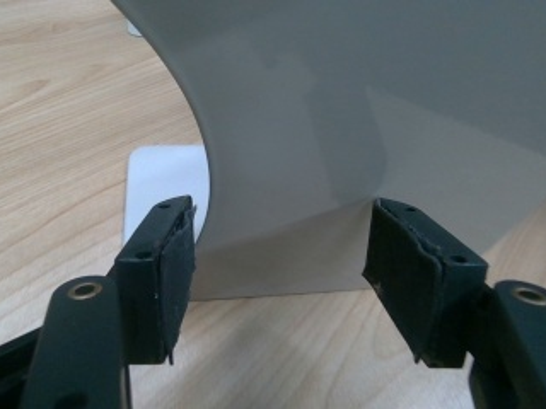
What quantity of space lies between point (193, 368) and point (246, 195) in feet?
0.221

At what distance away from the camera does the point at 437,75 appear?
3.64 inches

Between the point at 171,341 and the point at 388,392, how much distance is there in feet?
0.281

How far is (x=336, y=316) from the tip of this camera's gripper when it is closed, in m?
0.051

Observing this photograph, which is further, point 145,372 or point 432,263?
point 145,372

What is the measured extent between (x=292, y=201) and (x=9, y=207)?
12.6 centimetres

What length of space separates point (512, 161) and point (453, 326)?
0.232ft

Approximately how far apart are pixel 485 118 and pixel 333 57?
59 mm

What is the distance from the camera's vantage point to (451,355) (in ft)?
0.250

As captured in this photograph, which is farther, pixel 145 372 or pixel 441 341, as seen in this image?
pixel 145 372

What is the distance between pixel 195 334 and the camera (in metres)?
0.127

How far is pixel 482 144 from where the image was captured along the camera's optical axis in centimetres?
11.2

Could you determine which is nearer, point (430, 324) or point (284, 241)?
point (430, 324)

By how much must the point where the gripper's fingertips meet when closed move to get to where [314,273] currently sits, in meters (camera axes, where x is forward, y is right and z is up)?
(0.024, 0.014, -0.018)

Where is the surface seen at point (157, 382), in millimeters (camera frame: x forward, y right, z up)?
(114, -37, -56)

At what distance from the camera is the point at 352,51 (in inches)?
2.75

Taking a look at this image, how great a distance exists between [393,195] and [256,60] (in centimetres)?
5.3

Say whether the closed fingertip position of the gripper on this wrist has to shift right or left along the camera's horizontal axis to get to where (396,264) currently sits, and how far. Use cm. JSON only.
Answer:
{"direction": "right", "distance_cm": 2.7}

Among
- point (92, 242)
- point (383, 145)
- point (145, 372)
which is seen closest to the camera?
point (383, 145)

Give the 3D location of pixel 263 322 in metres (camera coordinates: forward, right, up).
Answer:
(0.135, -0.004, -0.043)

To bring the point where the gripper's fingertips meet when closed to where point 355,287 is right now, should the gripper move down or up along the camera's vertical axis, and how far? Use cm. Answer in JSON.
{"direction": "down", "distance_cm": 2.5}

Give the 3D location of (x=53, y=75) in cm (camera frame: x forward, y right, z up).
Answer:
(21.0, -13.0, 7.7)

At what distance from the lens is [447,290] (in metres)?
0.071

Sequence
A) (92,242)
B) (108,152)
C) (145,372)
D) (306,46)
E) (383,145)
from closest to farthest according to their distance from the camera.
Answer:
(306,46) → (383,145) → (145,372) → (92,242) → (108,152)

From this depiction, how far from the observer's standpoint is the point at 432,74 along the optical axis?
92mm

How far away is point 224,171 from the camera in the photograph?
8.1cm

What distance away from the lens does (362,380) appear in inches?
5.05
